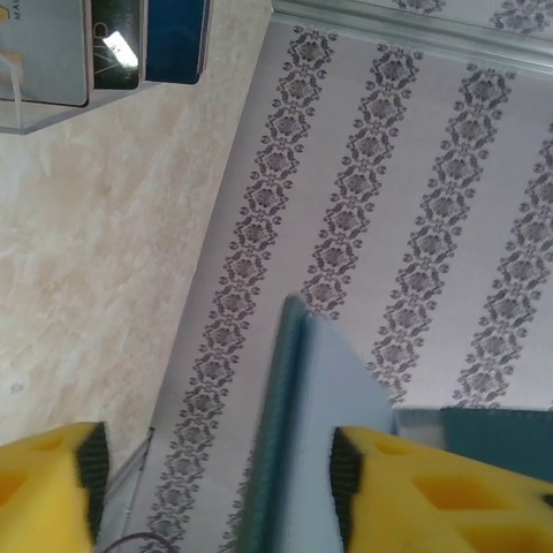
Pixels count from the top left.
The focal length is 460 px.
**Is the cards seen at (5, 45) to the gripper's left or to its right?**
Left.

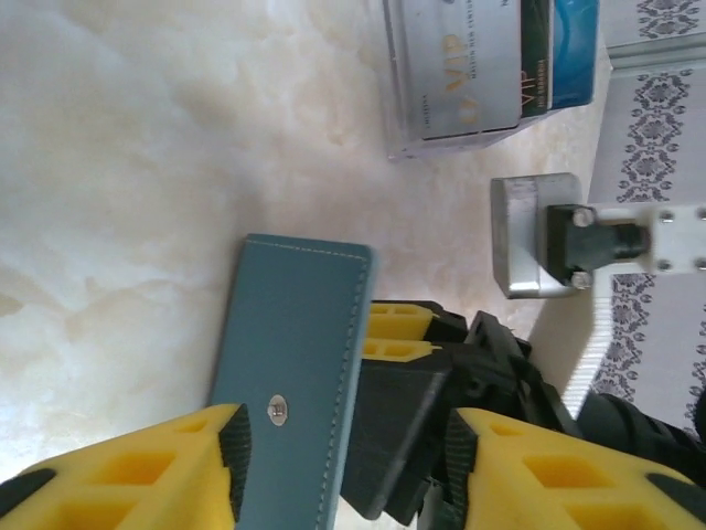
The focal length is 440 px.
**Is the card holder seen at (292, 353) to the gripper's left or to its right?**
Left.

